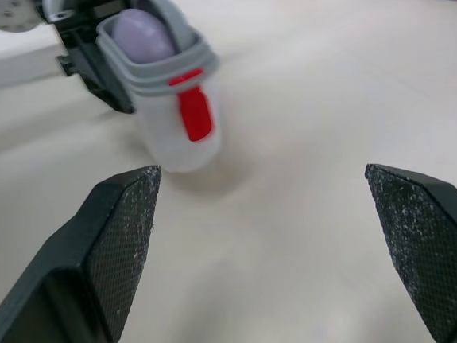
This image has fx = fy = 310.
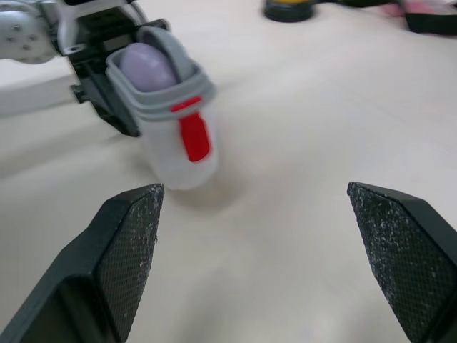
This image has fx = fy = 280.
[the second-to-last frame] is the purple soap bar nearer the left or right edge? left
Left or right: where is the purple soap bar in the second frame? left
